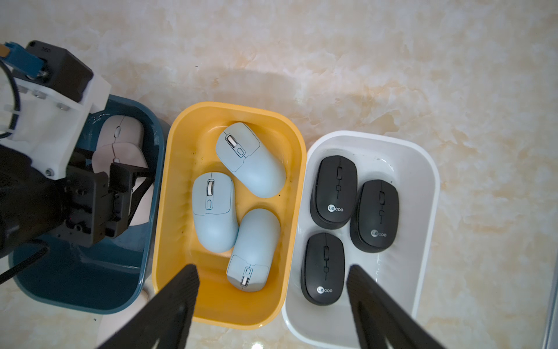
Does the light blue mouse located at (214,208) span more than 130 mm in width?
[A] Yes
[B] No
B
Relative to where the yellow bin located at (227,307) is in the frame, is the light blue mouse up or down?
[A] down
[B] up
B
